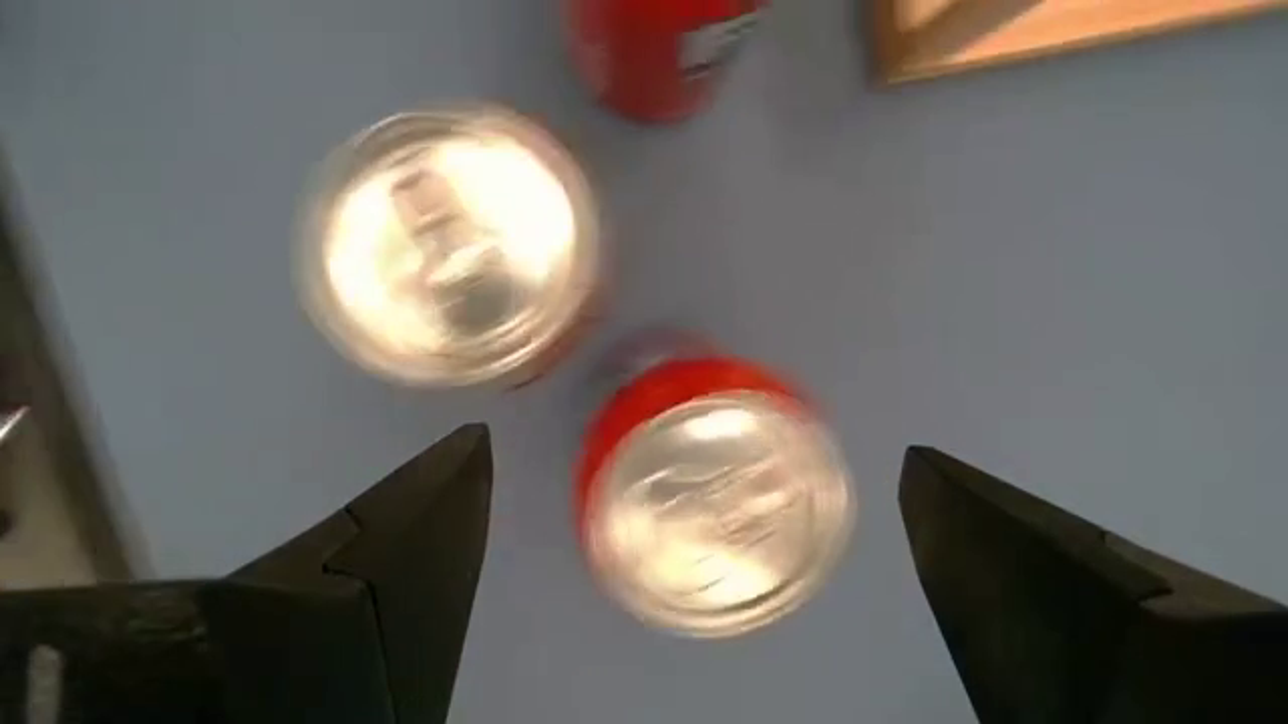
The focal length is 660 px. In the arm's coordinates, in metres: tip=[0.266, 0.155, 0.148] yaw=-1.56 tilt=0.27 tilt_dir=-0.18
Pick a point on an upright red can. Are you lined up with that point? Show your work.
Upright red can: pixel (709, 493)
Going straight down, the gripper lands at: (696, 432)
Error right in the picture ≈ 0.004 m
Error up in the picture ≈ -0.014 m
Picture right, in the arm's axes = (cos(yaw), sin(yaw)) = (cos(-1.56), sin(-1.56)) = (0.011, -1.000)
Picture up, in the arm's axes = (-sin(yaw), cos(yaw)) = (1.000, 0.011)
Move = error right × picture right + error up × picture up = 0.004 × (0.011, -1.000) + (-0.014) × (1.000, 0.011) = (-0.014, -0.004) m
Target = tip + move = (0.266, 0.155) + (-0.014, -0.004) = (0.252, 0.151) m
Distance to move = √((-0.014)² + (-0.004)²) = 0.015 m
Lined up (within 0.02 m)? 0.015 < 0.02, so yes
